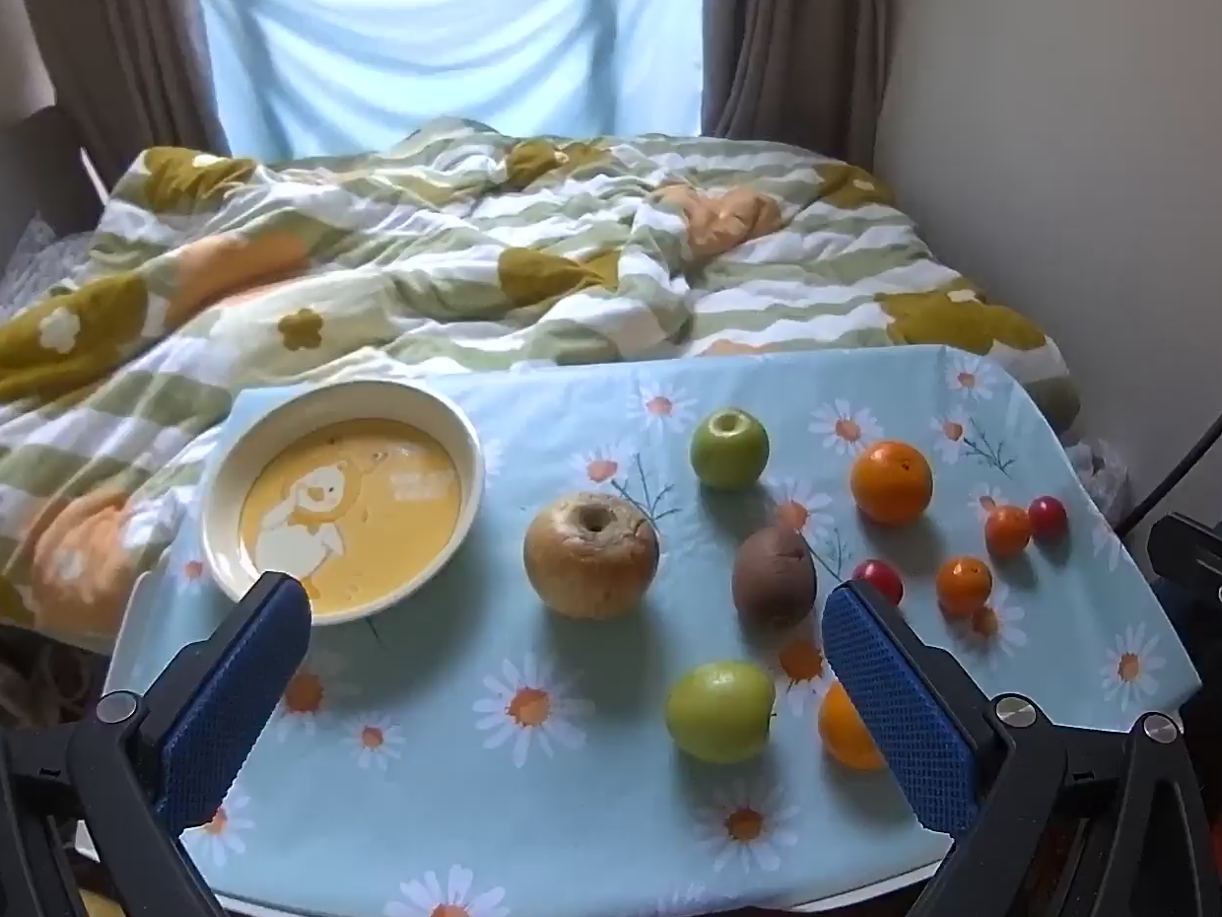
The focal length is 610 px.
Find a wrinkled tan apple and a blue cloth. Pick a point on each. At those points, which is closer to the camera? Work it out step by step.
Wrinkled tan apple: pixel (592, 556), depth ≈ 29.7 cm
Blue cloth: pixel (454, 20), depth ≈ 130.4 cm
Comparison: 29.7 < 130.4
Closer to the camera: wrinkled tan apple
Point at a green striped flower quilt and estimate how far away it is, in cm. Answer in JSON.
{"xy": [425, 265], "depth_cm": 88.4}
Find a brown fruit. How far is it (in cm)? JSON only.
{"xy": [773, 575], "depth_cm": 31.2}
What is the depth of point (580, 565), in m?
0.296
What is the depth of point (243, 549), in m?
0.361
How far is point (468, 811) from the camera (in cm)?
25.5
